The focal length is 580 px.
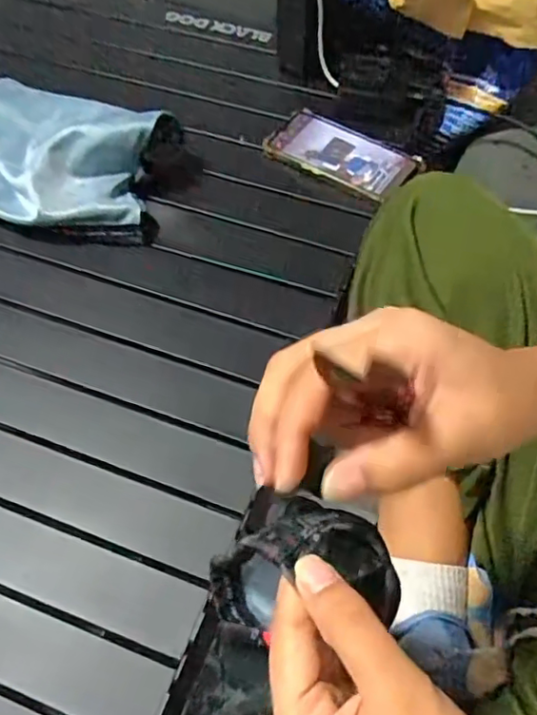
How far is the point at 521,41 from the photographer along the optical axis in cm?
68.7

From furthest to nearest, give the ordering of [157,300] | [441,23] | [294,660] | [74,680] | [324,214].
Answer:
[441,23]
[324,214]
[157,300]
[74,680]
[294,660]

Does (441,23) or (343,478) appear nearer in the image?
(343,478)

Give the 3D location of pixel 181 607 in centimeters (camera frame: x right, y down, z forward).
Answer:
(-6.4, 18.5, 40.5)

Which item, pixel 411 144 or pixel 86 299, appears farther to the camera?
pixel 411 144

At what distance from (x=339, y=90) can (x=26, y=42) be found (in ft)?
3.614

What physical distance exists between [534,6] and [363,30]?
0.603ft

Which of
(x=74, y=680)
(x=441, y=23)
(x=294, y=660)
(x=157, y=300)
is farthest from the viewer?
(x=441, y=23)

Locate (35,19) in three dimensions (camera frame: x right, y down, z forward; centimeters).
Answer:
(-53.1, -75.4, 143.6)

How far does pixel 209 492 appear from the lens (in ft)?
1.489

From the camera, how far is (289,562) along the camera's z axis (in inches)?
7.81

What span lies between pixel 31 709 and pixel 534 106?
0.853 metres

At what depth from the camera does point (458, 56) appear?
77.4cm

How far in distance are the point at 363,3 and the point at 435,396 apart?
666mm

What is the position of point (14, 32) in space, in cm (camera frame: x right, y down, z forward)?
(-59.9, -74.9, 148.2)

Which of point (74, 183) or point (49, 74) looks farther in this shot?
point (49, 74)

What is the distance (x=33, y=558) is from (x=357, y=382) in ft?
1.085

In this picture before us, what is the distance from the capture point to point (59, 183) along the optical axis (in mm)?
594

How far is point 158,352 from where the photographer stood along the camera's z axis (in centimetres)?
53.1

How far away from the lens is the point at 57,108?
0.683 metres

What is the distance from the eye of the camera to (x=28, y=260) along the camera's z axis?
0.594 m

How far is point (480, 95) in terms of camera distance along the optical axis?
0.750 metres

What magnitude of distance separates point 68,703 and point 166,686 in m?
0.067
